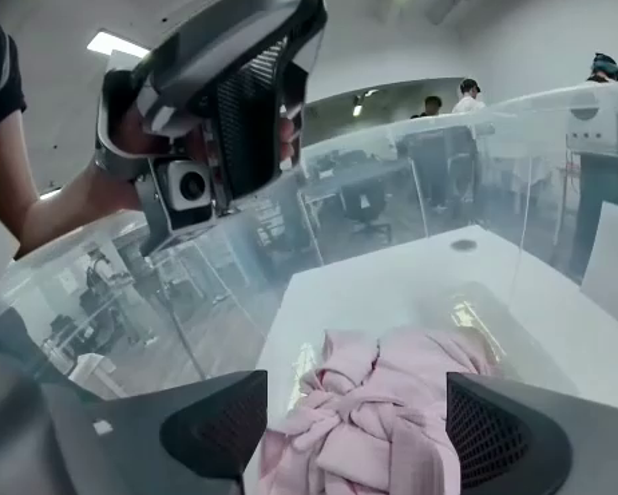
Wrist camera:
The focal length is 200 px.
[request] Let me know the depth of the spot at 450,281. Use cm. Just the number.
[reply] 32.0
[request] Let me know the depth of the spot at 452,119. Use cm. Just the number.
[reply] 21.9
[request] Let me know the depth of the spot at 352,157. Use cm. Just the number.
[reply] 26.9
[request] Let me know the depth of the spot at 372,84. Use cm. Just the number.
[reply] 253.1
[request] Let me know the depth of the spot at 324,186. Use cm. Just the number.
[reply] 29.5
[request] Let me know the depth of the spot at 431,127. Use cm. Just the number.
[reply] 23.2
